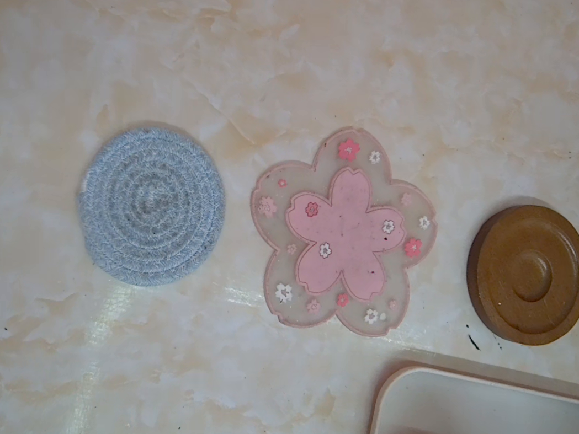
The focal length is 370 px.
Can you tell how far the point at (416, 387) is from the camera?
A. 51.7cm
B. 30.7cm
B

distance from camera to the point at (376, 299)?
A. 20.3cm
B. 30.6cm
B

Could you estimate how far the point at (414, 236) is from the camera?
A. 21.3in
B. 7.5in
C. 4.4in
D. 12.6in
D

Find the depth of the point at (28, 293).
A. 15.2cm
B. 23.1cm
B

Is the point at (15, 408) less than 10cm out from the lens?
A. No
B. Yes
A

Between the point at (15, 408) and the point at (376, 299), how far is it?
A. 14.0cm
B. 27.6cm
B

